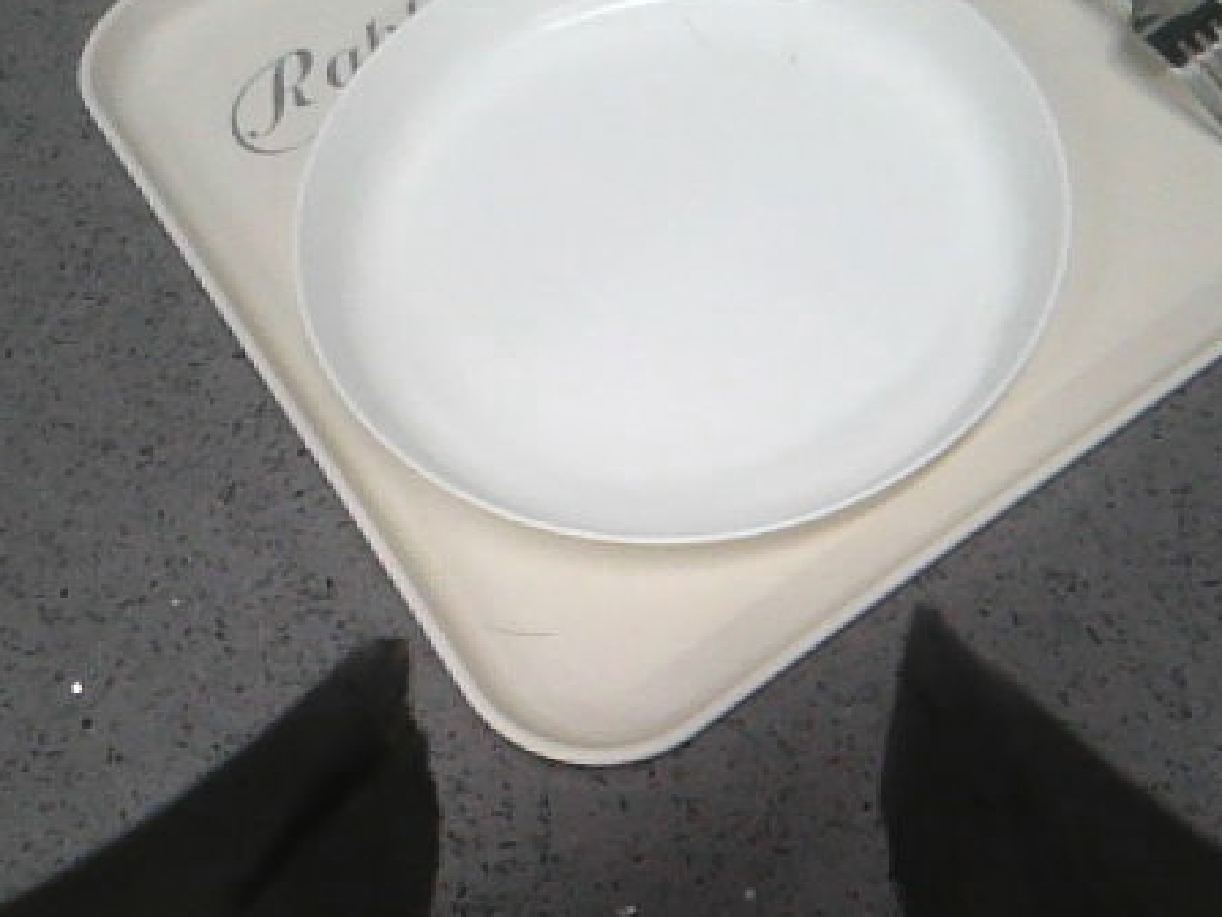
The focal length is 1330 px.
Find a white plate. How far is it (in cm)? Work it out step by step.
Pixel: (683, 216)
Edge pixels: (298, 230), (1067, 230)
Size in the image = 1067 - 298 = 769 px
Actual size ~ 18.4 cm
Depth = focal length * actual size / size in the image = 1330 * 18.4 / 769 = 31.8 cm
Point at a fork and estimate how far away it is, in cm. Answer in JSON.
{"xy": [1187, 17], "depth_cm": 34.1}
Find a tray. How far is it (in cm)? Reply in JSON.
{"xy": [598, 653], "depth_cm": 28.7}
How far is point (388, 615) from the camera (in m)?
0.30
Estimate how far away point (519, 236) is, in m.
0.34
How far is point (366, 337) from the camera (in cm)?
32.2
